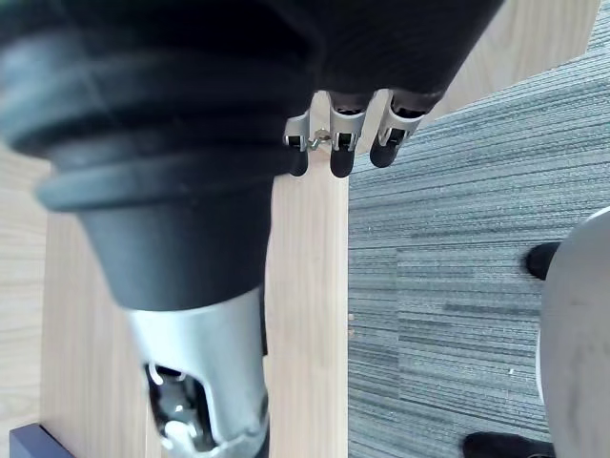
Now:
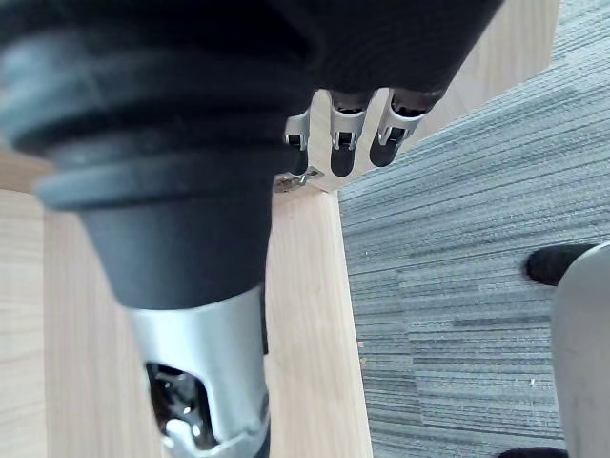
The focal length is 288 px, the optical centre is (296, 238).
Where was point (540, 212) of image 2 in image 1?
[550, 206]
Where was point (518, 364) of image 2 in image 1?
[501, 354]
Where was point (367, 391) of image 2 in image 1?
[350, 361]
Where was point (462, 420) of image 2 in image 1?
[437, 398]
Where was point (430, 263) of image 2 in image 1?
[431, 246]
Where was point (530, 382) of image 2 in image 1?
[509, 371]
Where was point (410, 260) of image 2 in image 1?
[411, 241]
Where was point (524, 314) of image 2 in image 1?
[515, 306]
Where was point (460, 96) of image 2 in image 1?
[488, 73]
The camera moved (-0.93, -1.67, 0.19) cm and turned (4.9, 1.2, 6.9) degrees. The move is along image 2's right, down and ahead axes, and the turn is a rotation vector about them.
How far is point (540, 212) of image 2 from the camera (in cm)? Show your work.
Same point in image 1: (550, 206)
Lens distortion: small
Without the rotation = (550, 206) rotated by (-4.9, -1.2, -6.9) degrees = (533, 202)
Shift in y = 202 − 212 = -10 px
Pixels from centre = 202 − 238 = -36 px
Depth = (focal length × move down − pixels from centre × move ahead) ÷ shift = (288 × (-1.67) − (-36) × 0.19) ÷ (-10) = (-480.96 − (-6.84)) ÷ (-10) = -474.12 ÷ (-10) = 47.4 cm
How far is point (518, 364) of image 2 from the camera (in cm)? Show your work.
Same point in image 1: (501, 354)
Lens distortion: small
Without the rotation = (501, 354) rotated by (-4.9, -1.2, -6.9) degrees = (513, 355)
Shift in y = 355 − 364 = -9 px, too small to triangulate
Estimated depth ≈ 47.5 cm
